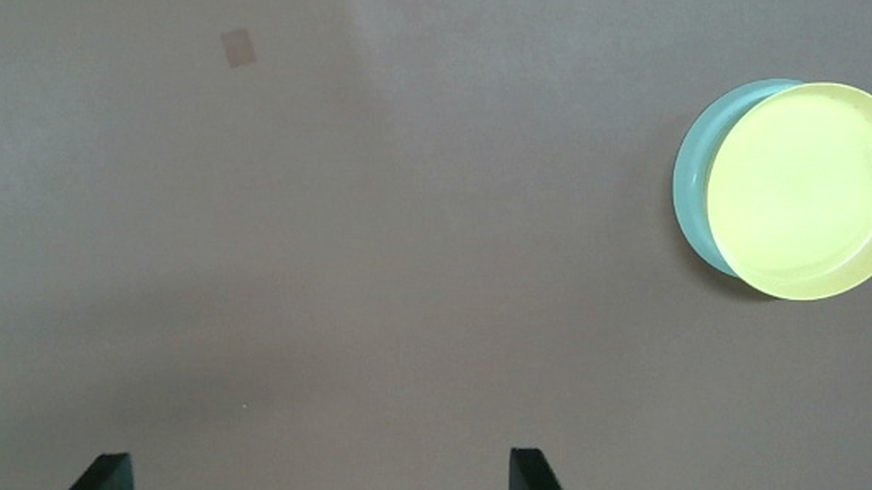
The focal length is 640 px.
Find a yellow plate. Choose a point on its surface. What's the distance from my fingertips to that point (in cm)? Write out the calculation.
Where the fingertips would meet: pixel (324, 461), depth ≈ 16.4 cm
Yellow plate: pixel (795, 190), depth ≈ 55.4 cm
Ahead = object depth − fingertip depth = 55.4 − 16.4 = 39.0 cm
Right of the fingertips ≈ 39.0 cm
Down from the fingertips ≈ -8.9 cm
Total distance = √(ahead² + right² + down²) = √(39.0² + 39.0² + (-8.9)²) = 55.9 cm
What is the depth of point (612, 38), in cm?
54.9
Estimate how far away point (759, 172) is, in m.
0.552
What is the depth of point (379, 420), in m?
0.585
